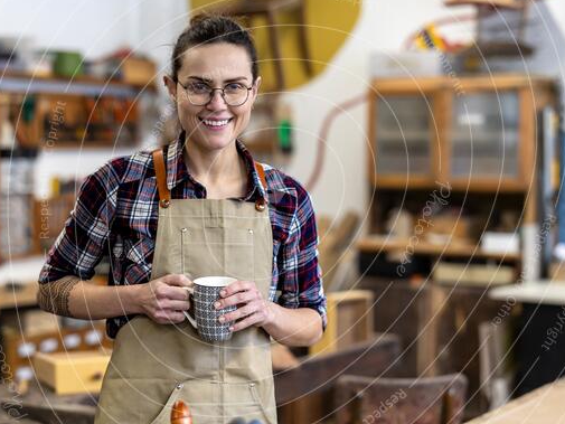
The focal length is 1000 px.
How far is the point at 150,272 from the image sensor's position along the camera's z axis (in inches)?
74.5

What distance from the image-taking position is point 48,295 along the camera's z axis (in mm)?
1924

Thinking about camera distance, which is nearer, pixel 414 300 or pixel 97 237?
pixel 97 237

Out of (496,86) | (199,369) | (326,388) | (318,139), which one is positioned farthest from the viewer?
(318,139)

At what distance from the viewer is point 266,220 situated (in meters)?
1.94

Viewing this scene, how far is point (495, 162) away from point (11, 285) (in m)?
2.59

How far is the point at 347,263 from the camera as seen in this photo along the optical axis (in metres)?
5.74

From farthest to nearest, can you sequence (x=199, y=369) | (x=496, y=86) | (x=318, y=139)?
(x=318, y=139)
(x=496, y=86)
(x=199, y=369)

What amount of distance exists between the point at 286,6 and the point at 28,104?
1.62m

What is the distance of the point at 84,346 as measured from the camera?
17.2ft

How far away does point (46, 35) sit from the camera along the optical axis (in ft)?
18.1

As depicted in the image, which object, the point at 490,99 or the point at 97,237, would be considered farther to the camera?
the point at 490,99

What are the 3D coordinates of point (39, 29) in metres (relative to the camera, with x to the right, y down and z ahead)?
(-1.33, -1.00, 5.49)

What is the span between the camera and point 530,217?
198 inches

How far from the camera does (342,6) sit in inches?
228

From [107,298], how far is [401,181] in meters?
3.68

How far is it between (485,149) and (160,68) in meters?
2.23

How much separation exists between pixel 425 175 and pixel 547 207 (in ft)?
2.16

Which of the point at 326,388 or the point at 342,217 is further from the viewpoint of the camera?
the point at 342,217

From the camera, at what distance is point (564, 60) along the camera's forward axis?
513 cm

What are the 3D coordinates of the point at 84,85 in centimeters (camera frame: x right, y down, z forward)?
(-114, -73, 576)

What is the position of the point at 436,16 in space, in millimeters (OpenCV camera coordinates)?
(827, -1049, 5395)

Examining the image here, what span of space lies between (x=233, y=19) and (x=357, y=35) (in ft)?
12.8
